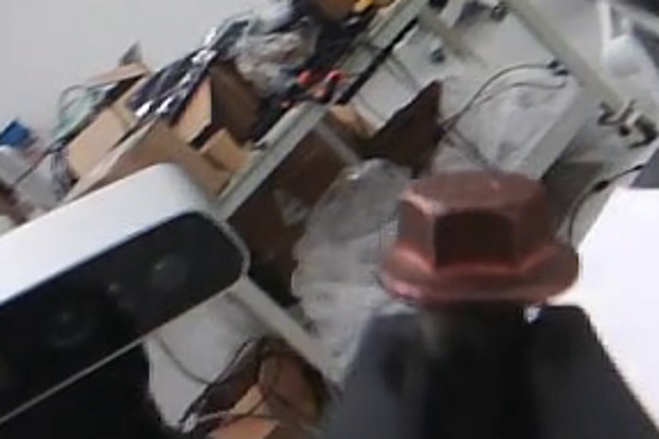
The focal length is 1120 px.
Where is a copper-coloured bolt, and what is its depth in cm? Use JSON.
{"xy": [478, 242], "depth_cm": 10.1}
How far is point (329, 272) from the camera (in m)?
2.543
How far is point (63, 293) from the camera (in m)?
0.232
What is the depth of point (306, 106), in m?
2.353
